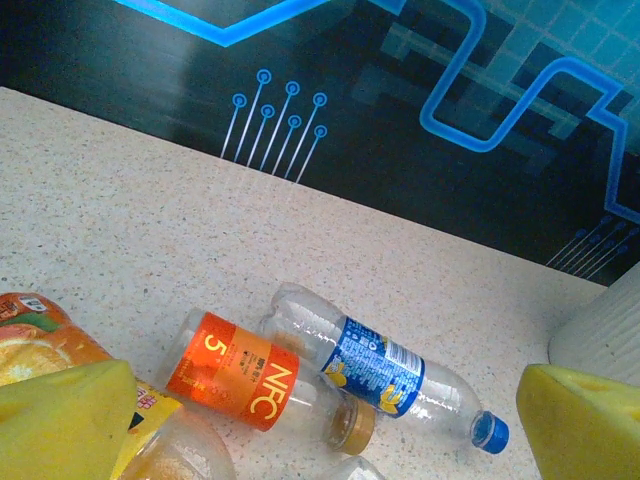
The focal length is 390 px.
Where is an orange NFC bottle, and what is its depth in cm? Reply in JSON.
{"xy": [218, 365], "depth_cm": 25.1}
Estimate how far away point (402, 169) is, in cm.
56.3
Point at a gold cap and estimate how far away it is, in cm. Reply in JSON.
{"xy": [356, 442], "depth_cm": 28.1}
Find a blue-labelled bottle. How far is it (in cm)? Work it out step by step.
Location: (416, 390)
Edges: (271, 309), (506, 442)
Size in the image = √((506 - 271)² + (442 - 309)²) = 270 px
True size ≈ 22.8 cm
Depth = focal length · true size / size in the image = 390 · 22.8 / 270 = 32.9 cm
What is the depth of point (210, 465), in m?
0.209
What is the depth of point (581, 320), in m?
0.494
